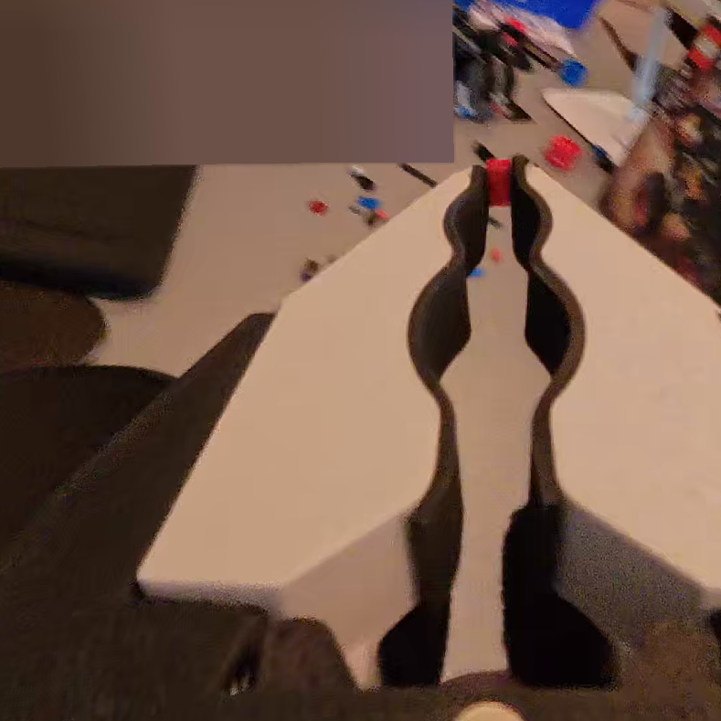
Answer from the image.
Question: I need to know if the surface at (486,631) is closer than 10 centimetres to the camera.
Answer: No.

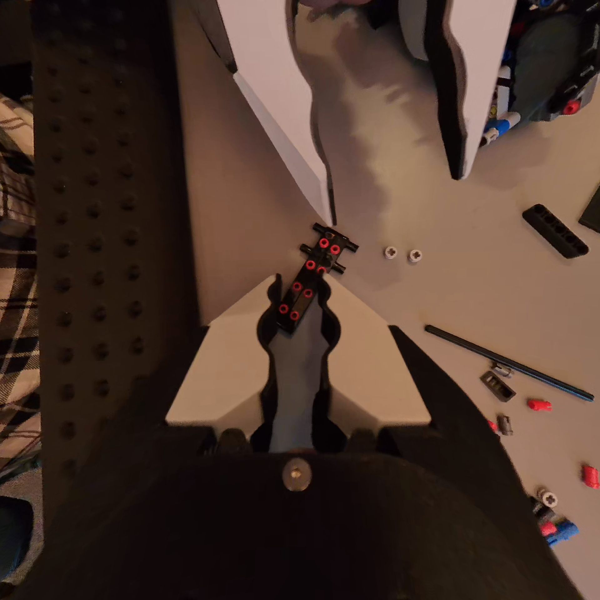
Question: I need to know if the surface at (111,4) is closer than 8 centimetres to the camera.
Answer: No.

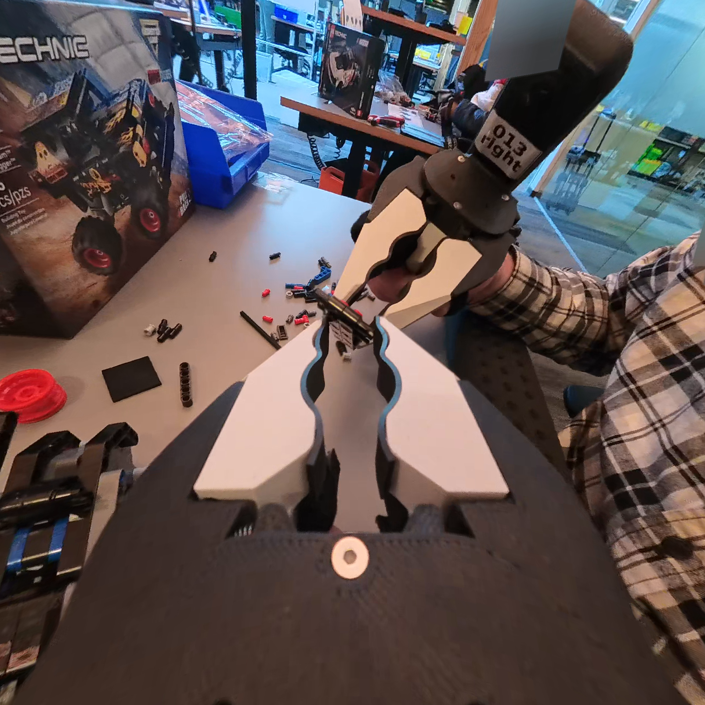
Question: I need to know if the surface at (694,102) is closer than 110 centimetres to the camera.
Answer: No.

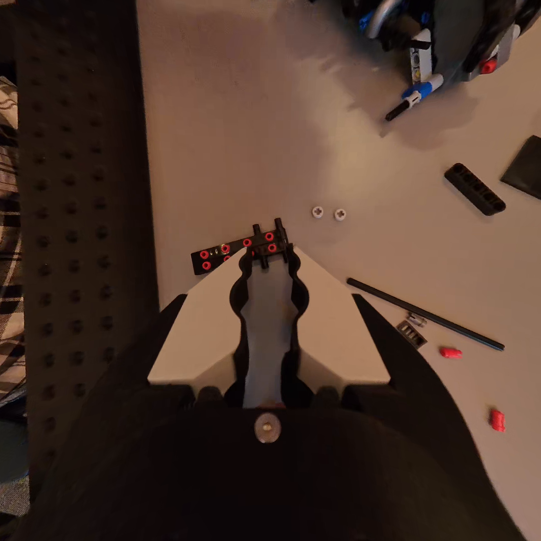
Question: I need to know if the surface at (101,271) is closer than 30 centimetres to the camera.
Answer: Yes.

